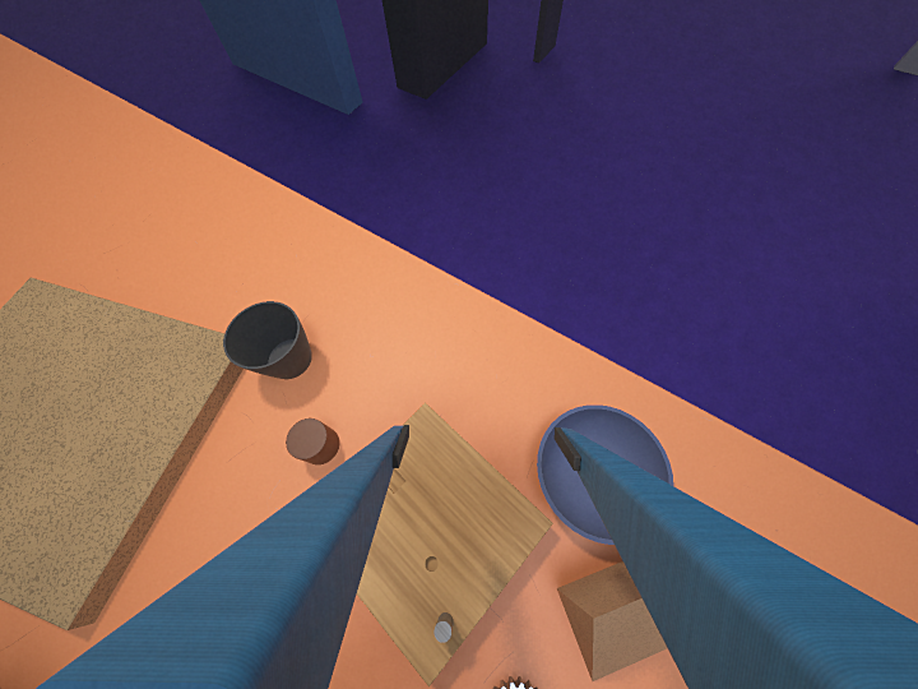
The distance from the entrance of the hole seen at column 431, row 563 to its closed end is 0.5 centimeters.
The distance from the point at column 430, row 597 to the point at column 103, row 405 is 29.3 centimeters.
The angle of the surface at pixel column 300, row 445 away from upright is 90°.
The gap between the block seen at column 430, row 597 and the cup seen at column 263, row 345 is 9.6 centimeters.
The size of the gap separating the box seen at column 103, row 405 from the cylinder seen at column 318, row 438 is 8.0 centimeters.
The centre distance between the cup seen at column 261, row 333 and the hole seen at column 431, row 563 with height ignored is 20.3 centimeters.
